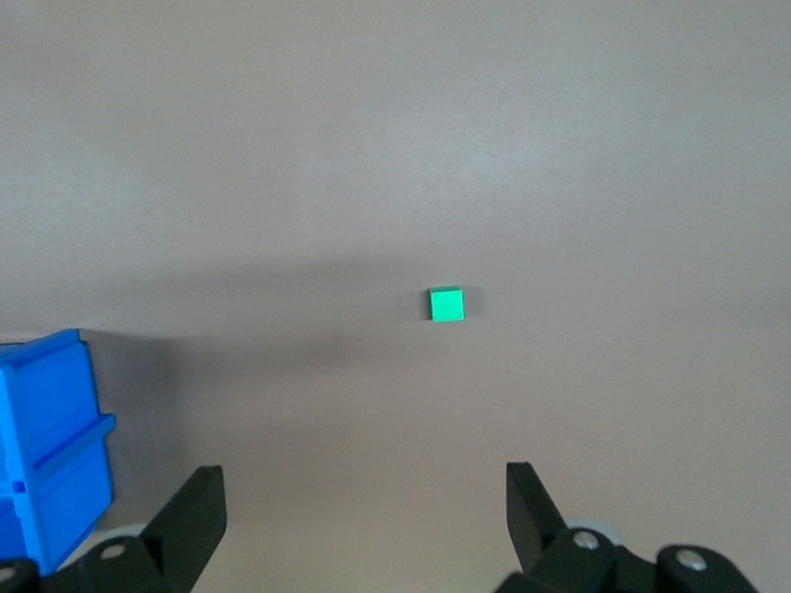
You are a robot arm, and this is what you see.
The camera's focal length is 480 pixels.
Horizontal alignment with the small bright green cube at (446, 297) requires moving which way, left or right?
Hmm, right.
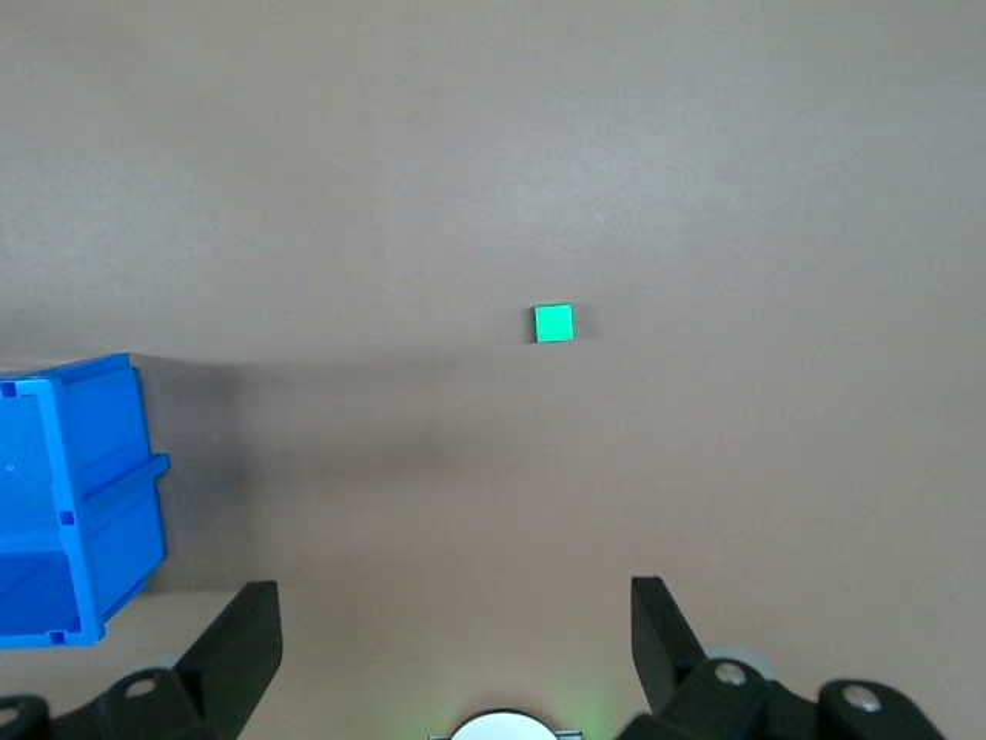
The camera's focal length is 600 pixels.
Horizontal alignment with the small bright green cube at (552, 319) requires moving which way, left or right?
Hmm, right.
